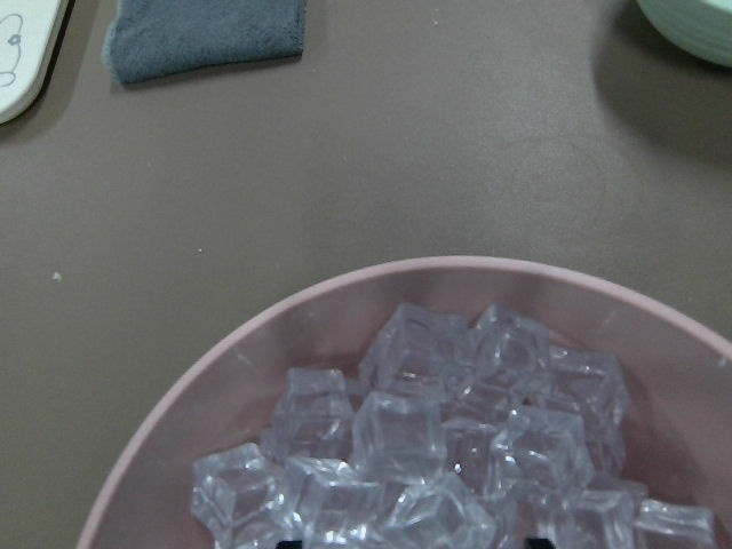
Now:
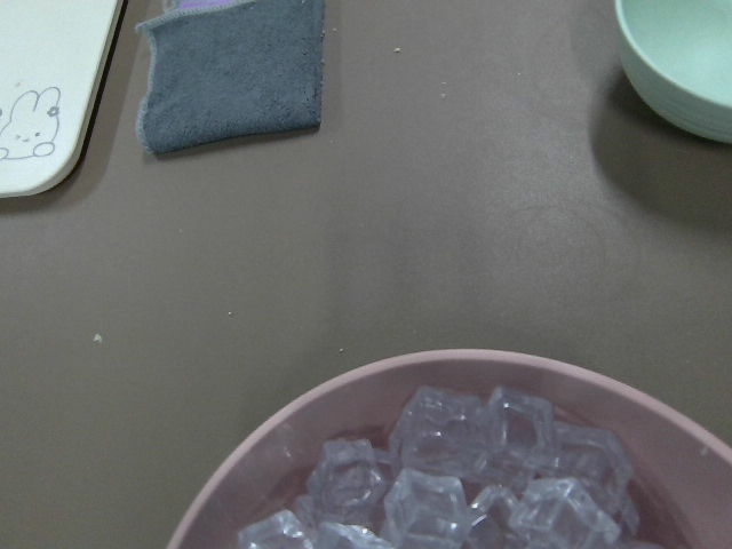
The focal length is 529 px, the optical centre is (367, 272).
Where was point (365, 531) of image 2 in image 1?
[332, 464]
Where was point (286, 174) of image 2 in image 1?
[264, 104]
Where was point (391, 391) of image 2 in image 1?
[367, 309]
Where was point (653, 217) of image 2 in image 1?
[658, 150]
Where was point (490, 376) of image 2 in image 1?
[479, 293]
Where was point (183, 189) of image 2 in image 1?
[153, 120]
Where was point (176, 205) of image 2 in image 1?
[145, 137]
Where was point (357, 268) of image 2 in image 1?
[338, 203]
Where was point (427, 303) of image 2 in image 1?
[412, 240]
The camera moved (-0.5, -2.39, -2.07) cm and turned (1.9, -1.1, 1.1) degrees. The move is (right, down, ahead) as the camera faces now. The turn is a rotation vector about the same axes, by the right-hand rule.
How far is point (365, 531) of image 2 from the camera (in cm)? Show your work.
In image 1: (332, 464)
Lens distortion: small
Corrected for the turn = (332, 464) rotated by (-1.9, 1.1, -1.1) degrees = (346, 484)
Disparity in y = 484 - 531 = -47 px
Pixels from centre = 484 - 272 = 212 px
Depth = (focal length * move down - pixels from centre * move ahead) / disparity = (529 * (-2.39) - 212 * (-2.07)) / (-47) = (-1264.31 - (-438.84)) / (-47) = -825.47 / (-47) = 17.6 cm
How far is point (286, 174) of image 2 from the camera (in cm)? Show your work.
In image 1: (264, 104)
Lens distortion: small
Corrected for the turn = (264, 104) rotated by (-1.9, 1.1, -1.1) degrees = (272, 126)
Disparity in y = 126 - 174 = -48 px
Pixels from centre = 126 - 272 = -146 px
Depth = (focal length * move down - pixels from centre * move ahead) / disparity = (529 * (-2.39) - (-146) * (-2.07)) / (-48) = (-1264.31 - 302.22) / (-48) = -1566.53 / (-48) = 32.6 cm
